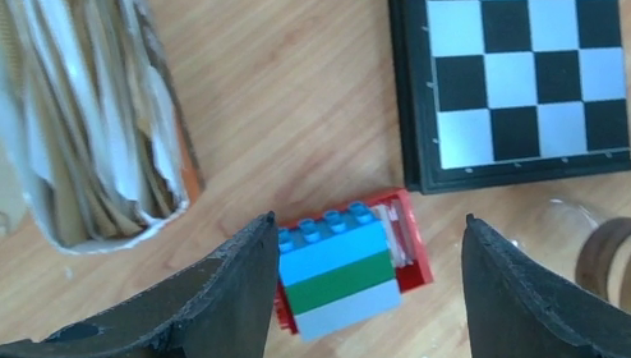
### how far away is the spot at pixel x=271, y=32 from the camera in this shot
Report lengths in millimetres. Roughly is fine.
367

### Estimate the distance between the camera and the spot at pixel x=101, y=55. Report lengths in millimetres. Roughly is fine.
237

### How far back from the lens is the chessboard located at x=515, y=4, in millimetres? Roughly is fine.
350

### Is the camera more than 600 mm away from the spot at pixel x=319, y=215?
no

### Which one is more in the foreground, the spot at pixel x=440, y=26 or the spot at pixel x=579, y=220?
spot at pixel x=440, y=26

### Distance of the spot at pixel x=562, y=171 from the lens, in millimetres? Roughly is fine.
359

